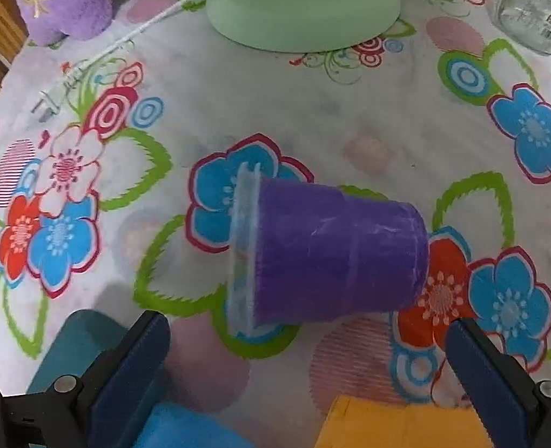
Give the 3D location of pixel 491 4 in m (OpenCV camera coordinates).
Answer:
(0.222, -0.234, 0.236)

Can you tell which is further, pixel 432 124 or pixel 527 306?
pixel 432 124

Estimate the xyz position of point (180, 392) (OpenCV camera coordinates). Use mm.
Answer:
(-55, 95, 166)

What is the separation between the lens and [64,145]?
8.87 inches

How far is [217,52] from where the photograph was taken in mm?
235

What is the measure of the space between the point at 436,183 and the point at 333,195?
9.4 cm

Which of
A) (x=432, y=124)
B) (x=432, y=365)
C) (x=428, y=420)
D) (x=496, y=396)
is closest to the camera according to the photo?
(x=496, y=396)

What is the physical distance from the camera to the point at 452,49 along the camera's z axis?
218mm

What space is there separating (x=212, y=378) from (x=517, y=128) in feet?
0.88

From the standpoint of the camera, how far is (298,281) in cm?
11.8

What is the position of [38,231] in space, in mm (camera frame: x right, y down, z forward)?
(-182, 7, 206)

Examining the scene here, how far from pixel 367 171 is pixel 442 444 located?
0.15m

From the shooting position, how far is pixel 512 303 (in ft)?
0.52

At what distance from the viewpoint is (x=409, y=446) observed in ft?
0.33

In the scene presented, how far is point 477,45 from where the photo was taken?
21.8 cm

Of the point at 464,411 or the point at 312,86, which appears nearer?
the point at 464,411

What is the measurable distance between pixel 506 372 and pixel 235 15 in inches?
11.10

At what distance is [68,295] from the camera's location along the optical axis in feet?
0.62

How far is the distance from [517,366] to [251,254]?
93 mm

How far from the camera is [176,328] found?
0.581 ft

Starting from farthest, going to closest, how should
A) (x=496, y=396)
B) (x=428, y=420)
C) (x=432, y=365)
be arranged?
(x=432, y=365), (x=428, y=420), (x=496, y=396)

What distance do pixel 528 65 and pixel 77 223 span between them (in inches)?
15.50
